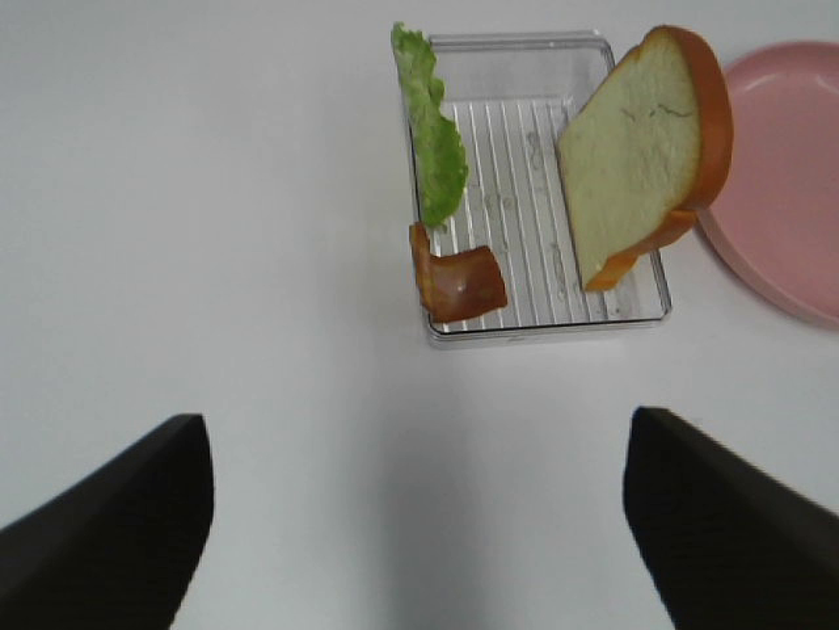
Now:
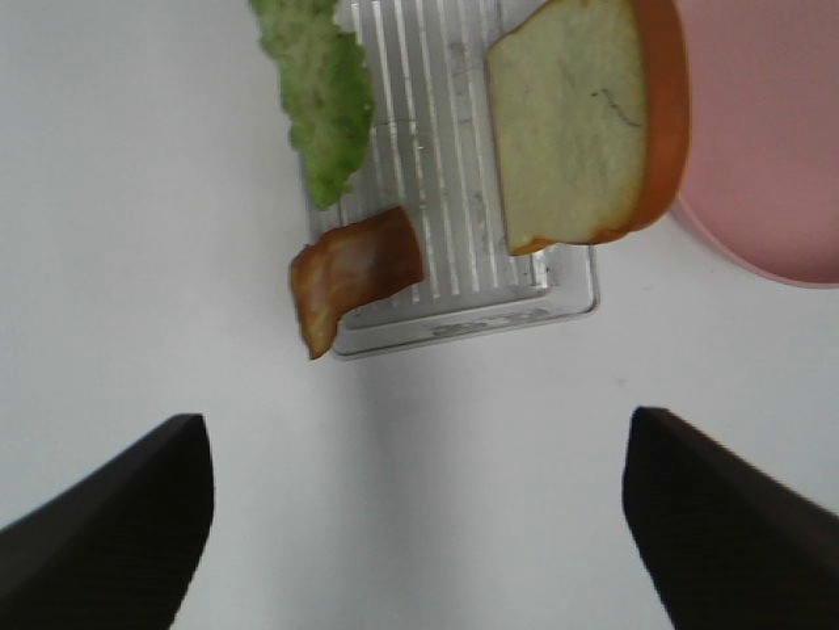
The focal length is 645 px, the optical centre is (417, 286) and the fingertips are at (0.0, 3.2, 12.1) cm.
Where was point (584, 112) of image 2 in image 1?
[645, 130]
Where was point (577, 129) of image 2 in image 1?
[640, 146]
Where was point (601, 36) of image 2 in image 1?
[653, 71]
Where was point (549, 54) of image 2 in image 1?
[612, 108]
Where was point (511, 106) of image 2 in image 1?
[581, 167]
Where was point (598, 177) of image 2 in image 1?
[662, 171]
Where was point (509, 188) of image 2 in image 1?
[581, 231]
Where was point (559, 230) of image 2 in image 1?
[630, 236]
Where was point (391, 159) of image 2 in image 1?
[480, 211]
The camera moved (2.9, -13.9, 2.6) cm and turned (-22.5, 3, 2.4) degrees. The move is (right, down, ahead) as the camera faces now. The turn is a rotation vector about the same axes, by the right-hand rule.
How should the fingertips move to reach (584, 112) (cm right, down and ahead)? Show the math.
Same point in image 1: (645, 130)
Lens distortion: small
Corrected for the turn = (645, 130) rotated by (22.5, -3, -2.4) degrees = (635, -189)
Parallax in y = -189 - 112 = -301 px
Pixels from centre = -189 - 286 = -475 px
Depth = (focal length × move down - pixels from centre × move ahead) / parallax = (645 × (-13.9) - (-475) × 2.6) / (-301) = (-8965.5 - (-1235)) / (-301) = -7730.5 / (-301) = 25.7 cm
Right of the camera = (x - centre x) × depth / focal length = (584 - 417) × 25.7 / 645 = 6.7 cm
Down from the camera = (y - centre y) × depth / focal length = (112 - 286) × 25.7 / 645 = -6.9 cm
From the fingertips = (right, down, depth) - fingertips = (6.7, -6.9, 25.7) - (0.0, 3.2, 12.1) = (6.7, -10.1, 13.6) cm
Between the fingers? no
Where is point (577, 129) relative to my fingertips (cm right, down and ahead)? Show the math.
Same point in image 1: (640, 146)
Lens distortion: small
Corrected for the turn = (640, 146) rotated by (22.5, -3, -2.4) degrees = (628, -167)
Parallax in y = -167 - 129 = -296 px
Pixels from centre = -167 - 286 = -453 px
Depth = (focal length × move down - pixels from centre × move ahead) / parallax = (645 × (-13.9) - (-453) × 2.6) / (-296) = (-8965.5 - (-1177.8)) / (-296) = -7787.7 / (-296) = 26.3 cm
Right of the camera = (x - centre x) × depth / focal length = (577 - 417) × 26.3 / 645 = 6.5 cm
Down from the camera = (y - centre y) × depth / focal length = (129 - 286) × 26.3 / 645 = -6.4 cm
From the fingertips = (right, down, depth) - fingertips = (6.5, -6.4, 26.3) - (0.0, 3.2, 12.1) = (6.5, -9.6, 14.2) cm
Between the fingers? no
